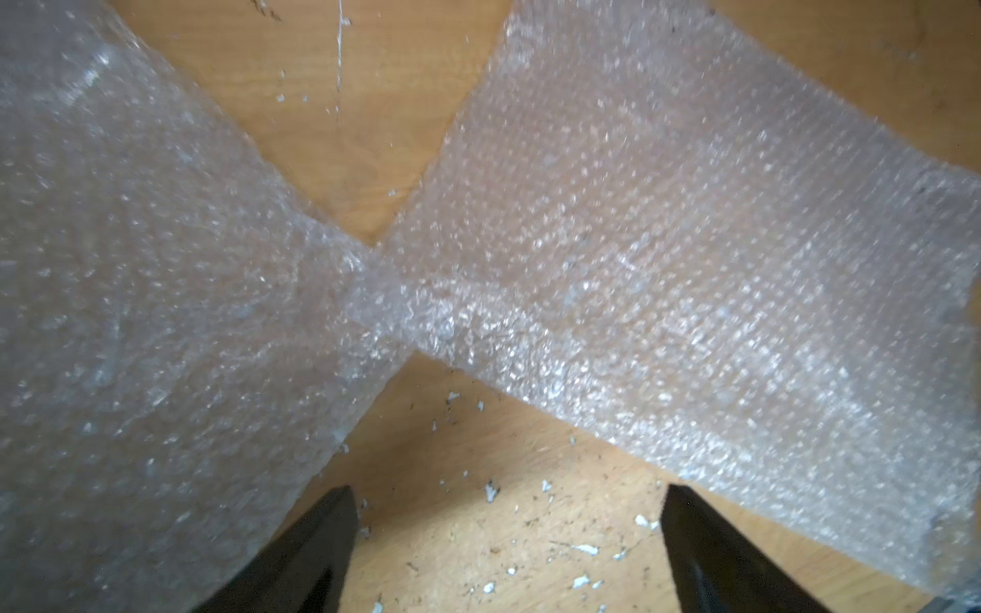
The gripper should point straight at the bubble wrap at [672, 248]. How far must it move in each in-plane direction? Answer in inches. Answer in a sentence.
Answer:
Move 4.2 in to the right and 0.9 in up to align with the bubble wrap at [672, 248].
